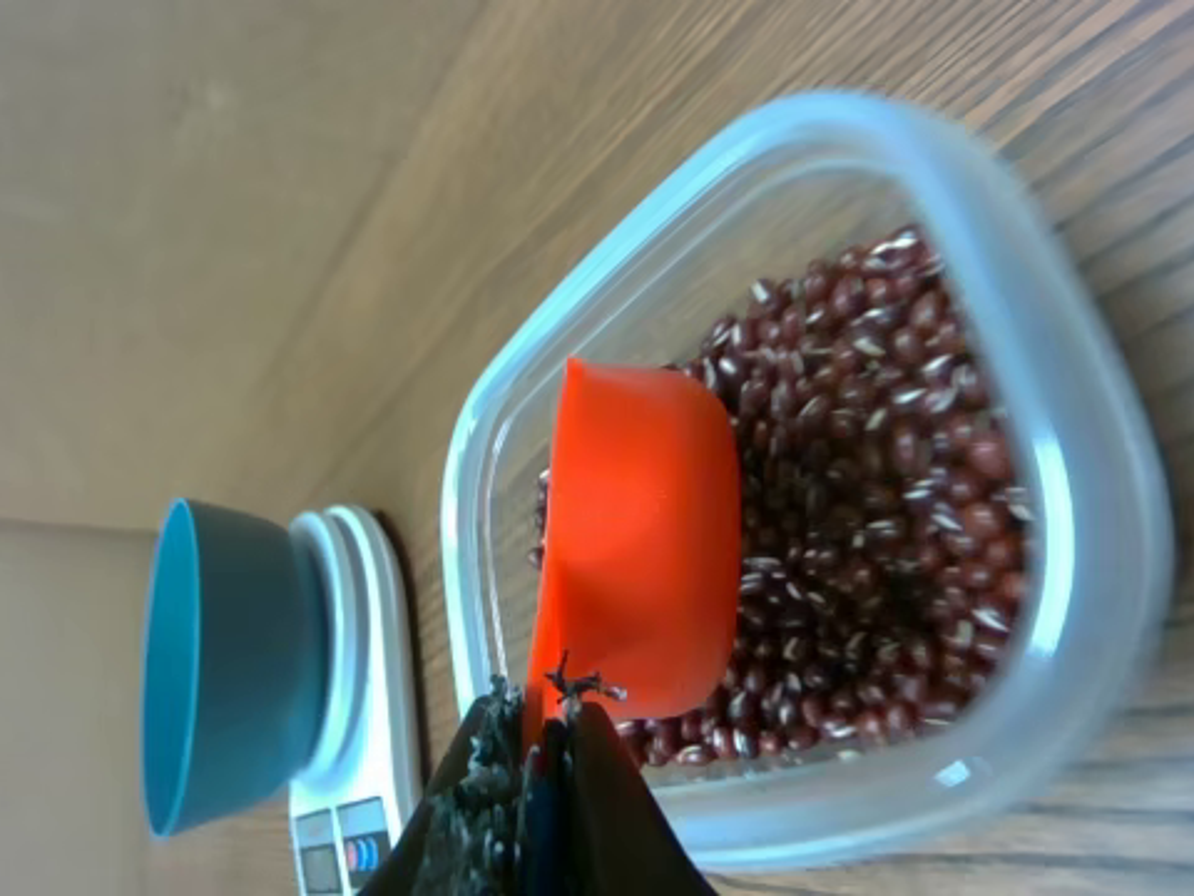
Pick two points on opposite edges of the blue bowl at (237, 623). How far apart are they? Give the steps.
True size ~ 14.1 cm
Opposite edges: (235, 511), (235, 812)
Apparent size = 812 - 511 = 301 px
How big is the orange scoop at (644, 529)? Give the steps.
True size ~ 5.9 cm
Opposite edges: (623, 718), (662, 369)
Apparent size = sqrt((662 - 623)**2 + (718 - 369)**2) = 351 px
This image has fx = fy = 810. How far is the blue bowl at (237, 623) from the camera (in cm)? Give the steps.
Distance = focal length * true size / apparent size = 810 * 14.1 / 301 = 37.9 cm
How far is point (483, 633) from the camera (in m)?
0.208
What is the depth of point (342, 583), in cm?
39.7
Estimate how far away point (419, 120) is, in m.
0.480
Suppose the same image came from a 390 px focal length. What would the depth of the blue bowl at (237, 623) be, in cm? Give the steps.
Distance = focal length * true size / apparent size = 390 * 14.1 / 301 = 18.3 cm
